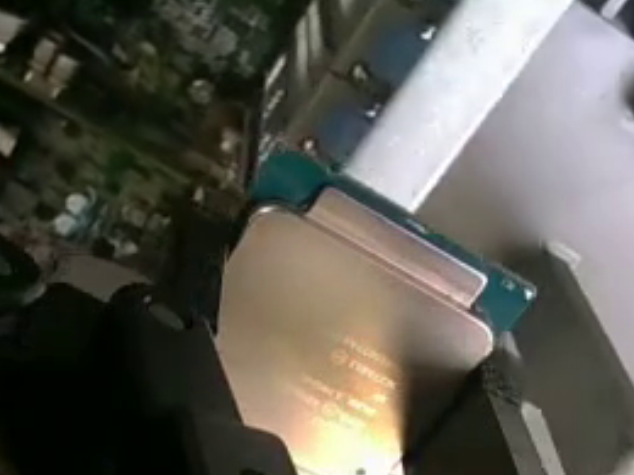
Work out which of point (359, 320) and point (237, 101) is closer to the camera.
point (359, 320)

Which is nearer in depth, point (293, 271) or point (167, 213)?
point (293, 271)

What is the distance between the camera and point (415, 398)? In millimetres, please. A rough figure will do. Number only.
150

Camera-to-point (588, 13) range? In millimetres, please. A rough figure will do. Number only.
344

